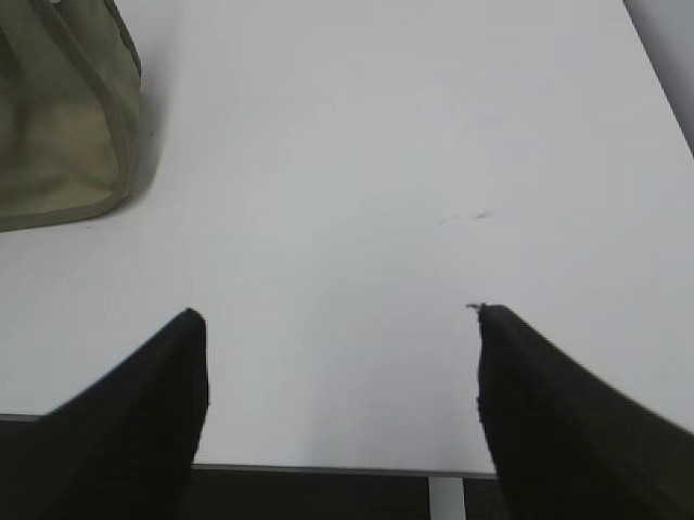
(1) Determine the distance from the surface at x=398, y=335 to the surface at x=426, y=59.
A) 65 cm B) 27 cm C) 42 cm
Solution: B
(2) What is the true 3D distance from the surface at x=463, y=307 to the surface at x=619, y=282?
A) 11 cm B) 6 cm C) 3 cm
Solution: A
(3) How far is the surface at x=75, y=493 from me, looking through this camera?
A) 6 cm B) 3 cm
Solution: A
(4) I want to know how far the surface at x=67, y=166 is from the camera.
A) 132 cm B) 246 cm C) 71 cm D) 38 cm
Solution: D
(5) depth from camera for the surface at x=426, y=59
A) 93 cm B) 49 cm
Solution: B
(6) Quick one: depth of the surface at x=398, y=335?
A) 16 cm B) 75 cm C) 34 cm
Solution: C
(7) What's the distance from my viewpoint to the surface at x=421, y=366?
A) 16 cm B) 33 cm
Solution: B
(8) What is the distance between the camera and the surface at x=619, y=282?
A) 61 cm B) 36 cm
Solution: B
